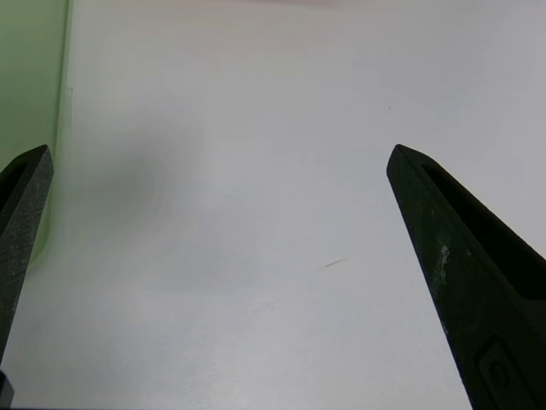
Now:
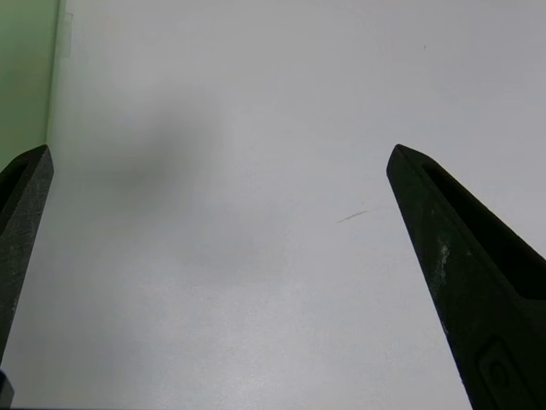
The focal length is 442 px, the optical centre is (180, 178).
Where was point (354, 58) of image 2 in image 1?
[327, 120]
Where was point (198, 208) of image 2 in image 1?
[189, 262]
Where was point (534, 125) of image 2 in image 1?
[491, 176]
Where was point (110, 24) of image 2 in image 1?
[107, 95]
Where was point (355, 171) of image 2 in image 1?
[331, 223]
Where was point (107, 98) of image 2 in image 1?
[105, 163]
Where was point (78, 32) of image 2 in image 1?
[77, 104]
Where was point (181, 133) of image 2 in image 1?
[172, 193]
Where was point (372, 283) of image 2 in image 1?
[350, 327]
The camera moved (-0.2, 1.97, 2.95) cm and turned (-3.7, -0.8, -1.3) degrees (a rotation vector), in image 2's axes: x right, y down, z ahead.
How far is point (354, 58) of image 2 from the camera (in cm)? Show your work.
In image 1: (327, 120)
Lens distortion: small
Corrected for the turn = (327, 120) rotated by (3.7, 0.8, 1.3) degrees = (337, 94)
Parallax in y = 94 - 58 = 36 px
Pixels from centre = 94 - 178 = -84 px
Depth = (focal length * move down - pixels from centre * move ahead) / parallax = (442 * 1.97 - (-84) * 2.95) / 36 = (870.74 - (-247.8)) / 36 = 1118.54 / 36 = 31.1 cm
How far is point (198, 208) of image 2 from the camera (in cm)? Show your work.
In image 1: (189, 262)
Lens distortion: small
Corrected for the turn = (189, 262) rotated by (3.7, 0.8, 1.3) degrees = (193, 233)
Parallax in y = 233 - 208 = 25 px
Pixels from centre = 233 - 178 = 55 px
Depth = (focal length * move down - pixels from centre * move ahead) / parallax = (442 * 1.97 - 55 * 2.95) / 25 = (870.74 - 162.25) / 25 = 708.49 / 25 = 28.3 cm
